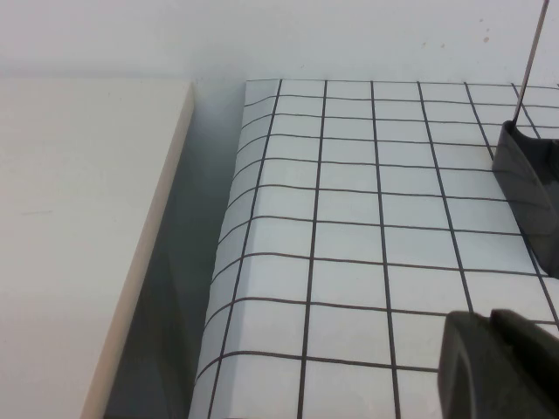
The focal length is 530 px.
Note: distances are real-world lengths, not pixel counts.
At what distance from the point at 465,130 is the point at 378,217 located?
0.491 ft

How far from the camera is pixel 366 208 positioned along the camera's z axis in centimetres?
38.1

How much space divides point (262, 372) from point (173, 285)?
0.476 meters

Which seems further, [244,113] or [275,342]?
[244,113]

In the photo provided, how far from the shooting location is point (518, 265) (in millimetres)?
333

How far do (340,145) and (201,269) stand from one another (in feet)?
1.106

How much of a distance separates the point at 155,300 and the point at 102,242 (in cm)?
31.8

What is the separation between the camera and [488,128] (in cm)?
46.4

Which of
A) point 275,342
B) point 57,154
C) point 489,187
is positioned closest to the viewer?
point 275,342

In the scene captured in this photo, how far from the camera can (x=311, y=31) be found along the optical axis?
1.686ft

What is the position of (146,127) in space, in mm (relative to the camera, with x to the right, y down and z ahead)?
(-120, -83, 488)

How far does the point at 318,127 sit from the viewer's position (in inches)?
18.43

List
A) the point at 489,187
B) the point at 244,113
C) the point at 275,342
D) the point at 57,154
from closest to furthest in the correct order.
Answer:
the point at 275,342 < the point at 489,187 < the point at 57,154 < the point at 244,113

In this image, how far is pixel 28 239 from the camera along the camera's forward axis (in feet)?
1.197

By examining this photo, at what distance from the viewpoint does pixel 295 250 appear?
347 millimetres

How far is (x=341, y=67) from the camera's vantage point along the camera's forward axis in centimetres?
53.3

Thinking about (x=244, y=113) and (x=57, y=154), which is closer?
(x=57, y=154)

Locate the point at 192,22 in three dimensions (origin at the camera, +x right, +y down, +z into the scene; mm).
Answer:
(-82, -190, 519)

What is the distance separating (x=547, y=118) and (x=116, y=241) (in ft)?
1.266

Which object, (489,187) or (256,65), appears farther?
(256,65)

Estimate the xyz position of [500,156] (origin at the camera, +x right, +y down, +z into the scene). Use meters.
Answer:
(0.168, -0.045, 0.399)

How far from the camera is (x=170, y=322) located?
71.7 cm

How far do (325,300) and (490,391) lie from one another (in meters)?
0.236
